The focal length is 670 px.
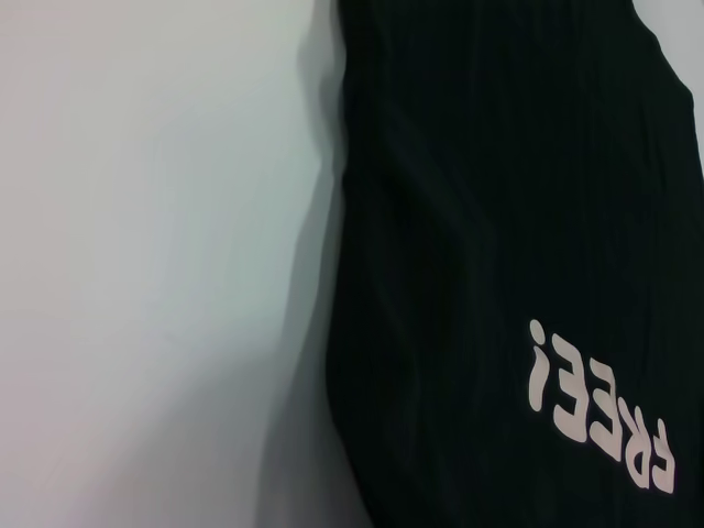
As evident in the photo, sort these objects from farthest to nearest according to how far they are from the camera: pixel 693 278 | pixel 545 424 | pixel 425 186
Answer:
pixel 693 278, pixel 545 424, pixel 425 186

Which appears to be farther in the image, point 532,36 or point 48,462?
point 532,36

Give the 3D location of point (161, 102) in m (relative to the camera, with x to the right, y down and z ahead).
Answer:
(-0.057, -0.052, 0.211)

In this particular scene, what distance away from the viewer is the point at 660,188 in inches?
22.70

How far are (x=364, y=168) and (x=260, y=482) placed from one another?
0.13 metres

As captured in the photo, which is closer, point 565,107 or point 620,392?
point 620,392

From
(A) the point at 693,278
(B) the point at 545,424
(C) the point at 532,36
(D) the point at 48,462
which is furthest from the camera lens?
(A) the point at 693,278

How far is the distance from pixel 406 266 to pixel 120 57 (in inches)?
4.85

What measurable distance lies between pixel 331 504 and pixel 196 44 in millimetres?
159

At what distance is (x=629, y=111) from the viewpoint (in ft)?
1.88

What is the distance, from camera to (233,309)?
0.21 metres

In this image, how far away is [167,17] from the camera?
0.731ft

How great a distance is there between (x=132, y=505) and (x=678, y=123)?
67.9 cm

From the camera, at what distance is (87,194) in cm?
18.3

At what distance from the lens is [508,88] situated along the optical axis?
0.40m

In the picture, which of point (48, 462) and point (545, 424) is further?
point (545, 424)

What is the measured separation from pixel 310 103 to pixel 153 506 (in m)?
0.16

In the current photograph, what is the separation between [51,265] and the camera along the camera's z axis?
170 millimetres

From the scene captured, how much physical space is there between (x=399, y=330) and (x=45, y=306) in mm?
120

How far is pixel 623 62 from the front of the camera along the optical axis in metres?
0.60

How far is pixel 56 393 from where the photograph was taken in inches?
6.36

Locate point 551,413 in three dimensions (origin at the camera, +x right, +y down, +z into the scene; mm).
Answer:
(102, 71, 331)

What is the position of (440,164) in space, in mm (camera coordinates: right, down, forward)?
(44, -48, 309)
